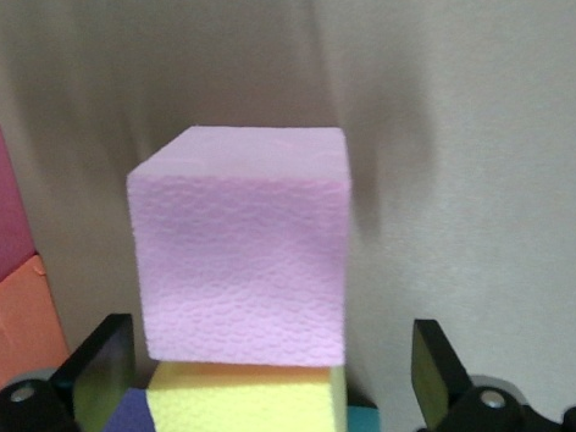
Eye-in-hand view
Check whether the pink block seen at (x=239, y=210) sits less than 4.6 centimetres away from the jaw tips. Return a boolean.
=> false
